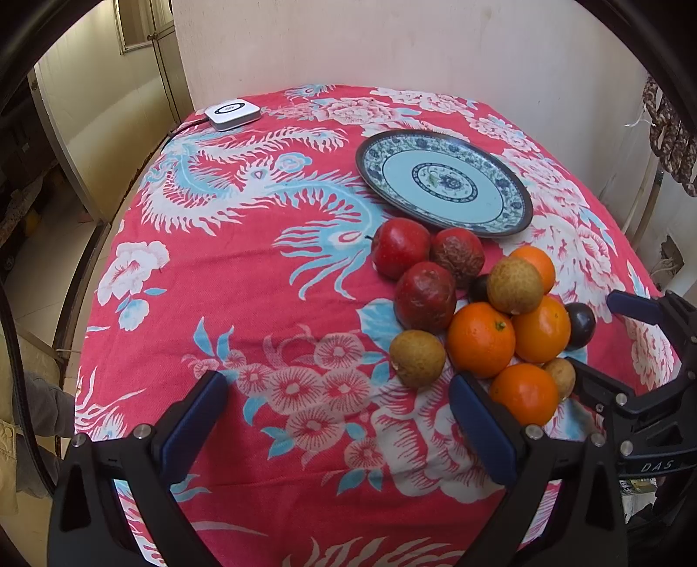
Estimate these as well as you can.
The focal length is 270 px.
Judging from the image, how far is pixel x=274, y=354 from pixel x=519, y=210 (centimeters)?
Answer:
~20.3 cm
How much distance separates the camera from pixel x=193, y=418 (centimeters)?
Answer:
Depth: 7.6 cm.
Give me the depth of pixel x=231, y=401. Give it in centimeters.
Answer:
Around 10.6 cm.
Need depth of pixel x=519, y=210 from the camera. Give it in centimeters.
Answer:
The depth is 16.5 cm.
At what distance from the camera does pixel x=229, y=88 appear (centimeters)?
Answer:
That's 30.5 cm.
